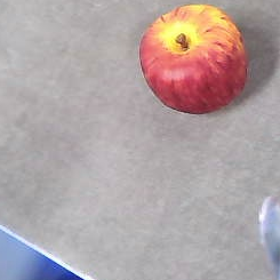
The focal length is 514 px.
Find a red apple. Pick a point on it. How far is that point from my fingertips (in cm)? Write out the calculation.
Where the fingertips would meet: pixel (88, 212), depth ≈ 13.4 cm
Red apple: pixel (193, 58), depth ≈ 33.1 cm
Forward = object depth - fingertip depth = 33.1 - 13.4 = 19.7 cm
Right of the fingertips ≈ 6.7 cm
Down from the fingertips ≈ -6.1 cm
Distance = √(forward² + right² + down²) = √(19.7² + 6.7² + (-6.1)²) = 21.7 cm
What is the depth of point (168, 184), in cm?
37.2
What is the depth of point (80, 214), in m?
0.388
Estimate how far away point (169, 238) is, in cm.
35.7
